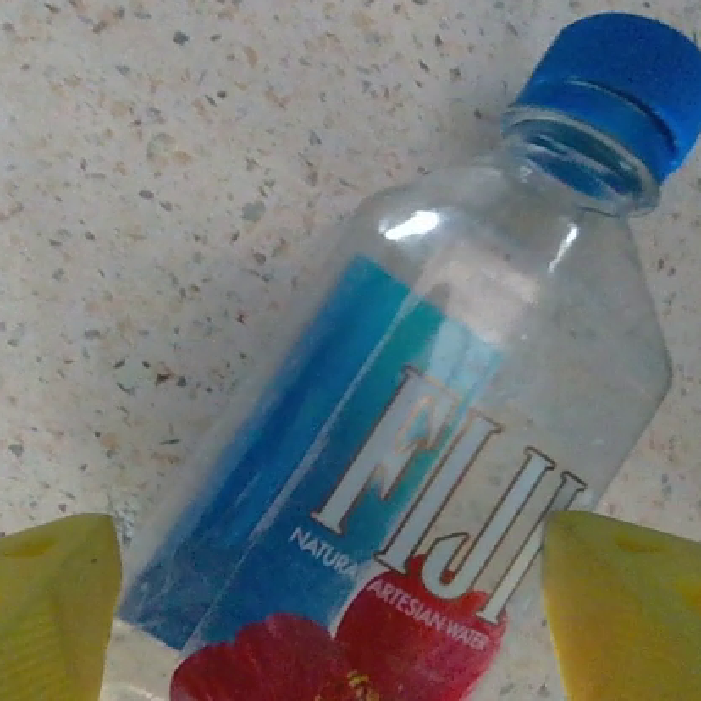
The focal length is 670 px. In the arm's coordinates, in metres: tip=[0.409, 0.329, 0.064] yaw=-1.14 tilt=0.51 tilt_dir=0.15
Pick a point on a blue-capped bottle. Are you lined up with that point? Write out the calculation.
Blue-capped bottle: pixel (378, 493)
Where the gripper would land: (329, 547)
Offset right in the image ~ 0.006 m
Offset up in the image ~ 0.010 m
Image right, in the arm's axes = (cos(yaw), sin(yaw)) = (cos(-1.14), sin(-1.14)) = (0.418, -0.909)
Image up, in the arm's axes = (-sin(yaw), cos(yaw)) = (0.909, 0.418)
Move = offset right * image right + offset up * image up = 0.006 * (0.418, -0.909) + 0.010 * (0.909, 0.418) = (0.012, -0.001) m
Target = tip + move = (0.409, 0.329) + (0.012, -0.001) = (0.421, 0.328) m
Length of the move = sqrt(0.012**2 + (-0.001)**2) = 0.012 m
Lined up (within 0.02 m)? 0.012 < 0.02, so yes
